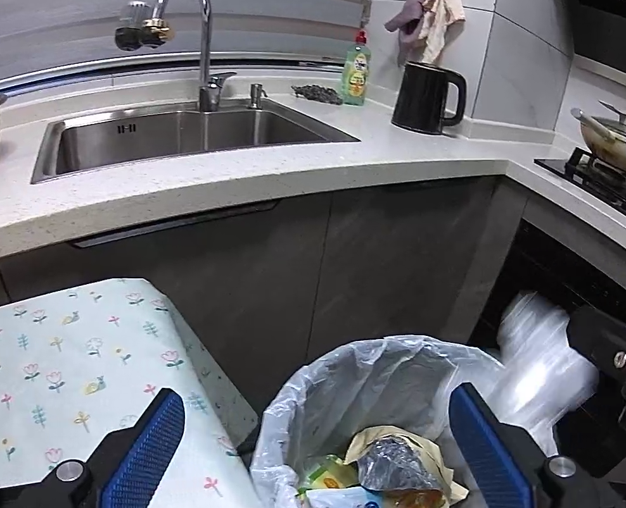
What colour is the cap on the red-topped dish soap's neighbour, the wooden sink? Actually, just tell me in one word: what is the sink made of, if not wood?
Metal
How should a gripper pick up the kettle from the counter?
Grasp it firmly by its side handle and keep it upright in case there is water inside.
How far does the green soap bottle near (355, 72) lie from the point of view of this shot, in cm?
about 101.2 cm
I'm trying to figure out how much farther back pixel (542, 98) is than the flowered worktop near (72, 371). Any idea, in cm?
about 78.1 cm
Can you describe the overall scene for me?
This is a kitchen corner with a pale speckled counter, a steel sink and dark grey cabinets, with a stove on the right. In front of the cabinets is a lined bin holding some rubbish, next to a surface covered in a flower-patterned cloth. Parts of the gripper show along the bottom and right edges.
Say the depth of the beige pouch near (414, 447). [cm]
about 35.7 cm
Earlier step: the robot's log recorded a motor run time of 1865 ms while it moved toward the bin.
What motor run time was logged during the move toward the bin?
1865 ms
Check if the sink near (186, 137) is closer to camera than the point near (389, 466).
no
